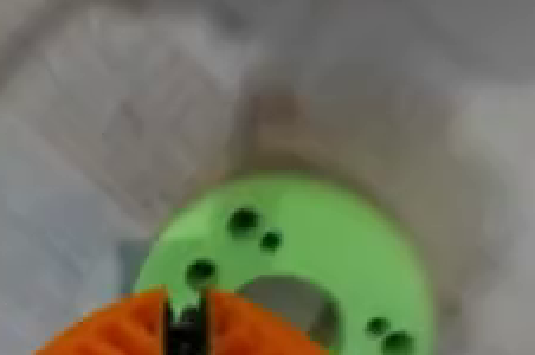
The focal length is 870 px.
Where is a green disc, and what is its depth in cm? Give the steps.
Location: (278, 226)
Endpoints: (180, 211), (434, 327)
Apparent size = sqrt((434 - 180)**2 + (327 - 211)**2) = 279 px
Actual size ~ 8.0 cm
Distance from the camera = focal length * actual size / apparent size = 870 * 8.0 / 279 = 24.9 cm
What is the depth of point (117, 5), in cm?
24.5
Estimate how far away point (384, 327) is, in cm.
25.0
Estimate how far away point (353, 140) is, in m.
0.252
